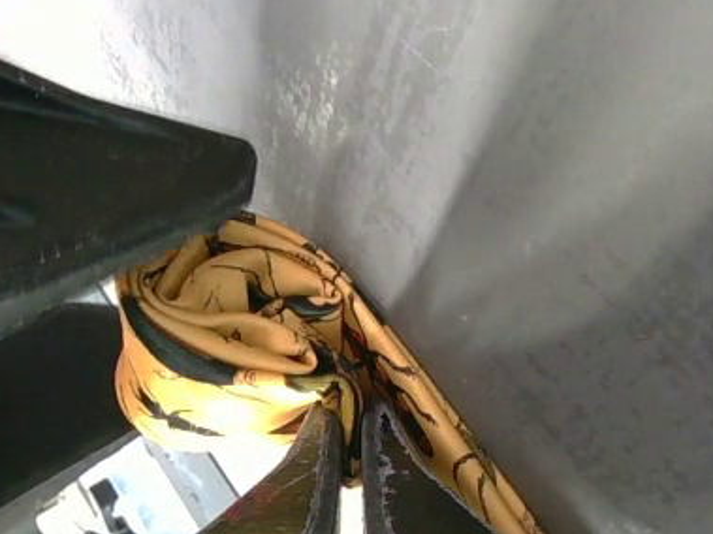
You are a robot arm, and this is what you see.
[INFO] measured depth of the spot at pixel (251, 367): 12.5cm.
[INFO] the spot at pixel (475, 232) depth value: 10.3cm.
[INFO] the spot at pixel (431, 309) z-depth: 12.1cm.
